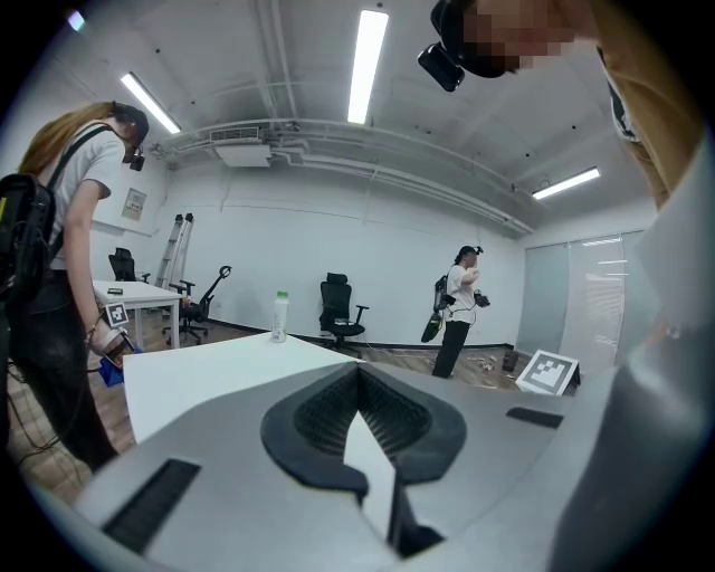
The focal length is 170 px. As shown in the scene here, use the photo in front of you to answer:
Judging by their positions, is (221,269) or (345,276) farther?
(345,276)

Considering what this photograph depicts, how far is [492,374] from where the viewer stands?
2001 mm

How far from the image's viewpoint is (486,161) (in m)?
2.484

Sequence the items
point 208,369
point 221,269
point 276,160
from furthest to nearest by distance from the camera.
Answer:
1. point 276,160
2. point 221,269
3. point 208,369

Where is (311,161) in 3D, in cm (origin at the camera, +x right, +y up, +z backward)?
(-70.4, 186.3, -220.3)

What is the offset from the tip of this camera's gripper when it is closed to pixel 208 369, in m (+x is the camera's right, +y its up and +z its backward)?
(-0.371, -0.157, -0.196)

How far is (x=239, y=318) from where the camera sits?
250.1 centimetres

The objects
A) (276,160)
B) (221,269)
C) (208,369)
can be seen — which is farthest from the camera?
(276,160)

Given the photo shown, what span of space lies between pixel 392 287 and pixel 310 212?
6.230ft

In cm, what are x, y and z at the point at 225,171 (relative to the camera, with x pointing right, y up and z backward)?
(-254.9, 216.3, -240.3)

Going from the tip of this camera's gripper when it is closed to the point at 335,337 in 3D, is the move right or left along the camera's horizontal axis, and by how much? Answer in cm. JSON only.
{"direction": "left", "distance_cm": 36.6}

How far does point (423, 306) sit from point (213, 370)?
3.091 meters

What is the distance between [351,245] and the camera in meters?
2.766

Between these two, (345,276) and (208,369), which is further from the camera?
(345,276)

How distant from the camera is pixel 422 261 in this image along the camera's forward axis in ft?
9.676

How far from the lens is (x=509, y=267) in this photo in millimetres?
3317

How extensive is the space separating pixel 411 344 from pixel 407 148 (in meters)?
3.428

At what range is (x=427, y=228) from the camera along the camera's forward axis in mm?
2965

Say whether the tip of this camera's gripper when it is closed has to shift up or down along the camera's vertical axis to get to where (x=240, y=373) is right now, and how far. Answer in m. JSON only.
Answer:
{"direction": "down", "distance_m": 0.169}

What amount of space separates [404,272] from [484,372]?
6.952ft

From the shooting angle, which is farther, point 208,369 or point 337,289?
point 337,289

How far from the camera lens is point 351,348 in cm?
262.9

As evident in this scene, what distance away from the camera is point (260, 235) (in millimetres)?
2546

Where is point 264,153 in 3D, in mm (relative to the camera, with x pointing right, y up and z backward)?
(-1428, 1996, -2021)

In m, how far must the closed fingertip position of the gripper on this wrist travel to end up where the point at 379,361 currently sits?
2.435

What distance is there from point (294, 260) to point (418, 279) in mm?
2163

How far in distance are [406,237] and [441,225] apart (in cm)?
85.0
